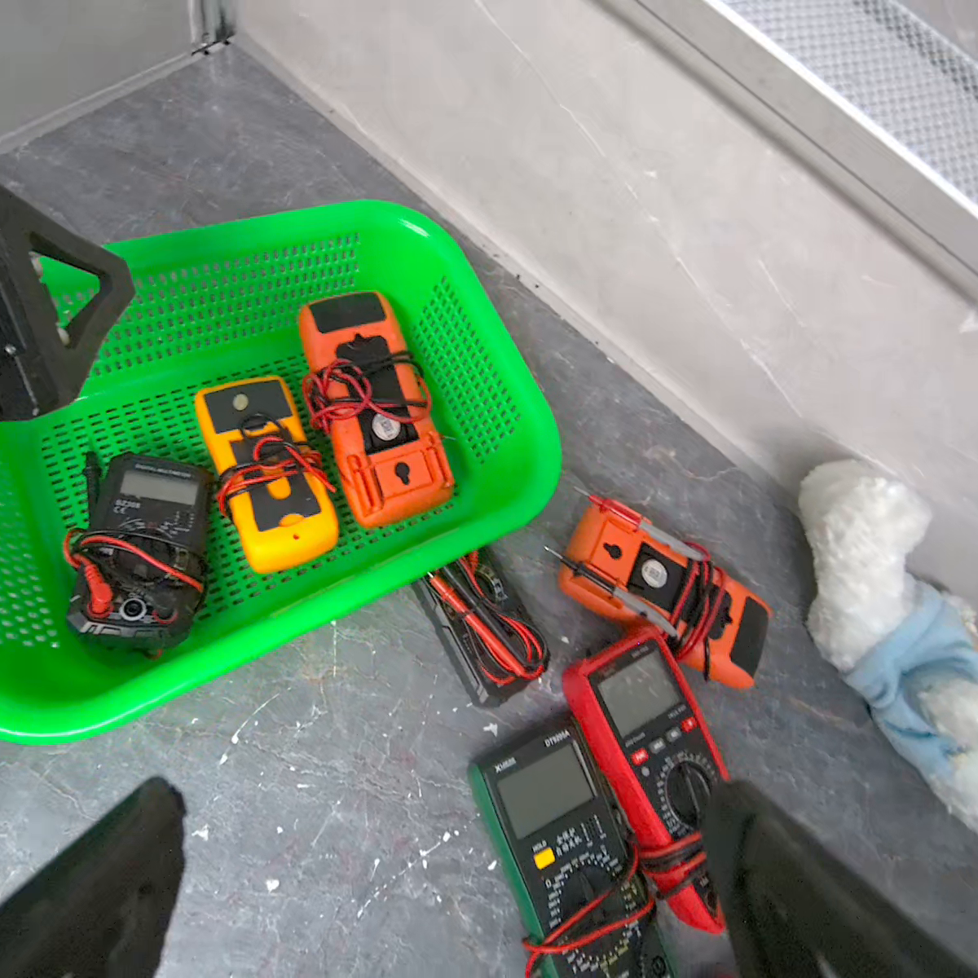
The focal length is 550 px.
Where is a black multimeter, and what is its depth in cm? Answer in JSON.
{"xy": [143, 551], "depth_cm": 33.5}
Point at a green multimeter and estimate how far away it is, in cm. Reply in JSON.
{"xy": [549, 812], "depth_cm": 36.7}
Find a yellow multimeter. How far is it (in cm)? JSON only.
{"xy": [266, 473], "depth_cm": 37.9}
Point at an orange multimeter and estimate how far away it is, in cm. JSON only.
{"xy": [372, 407], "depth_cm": 40.2}
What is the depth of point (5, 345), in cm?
17.4
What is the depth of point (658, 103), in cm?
42.6
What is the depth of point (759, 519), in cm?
54.2
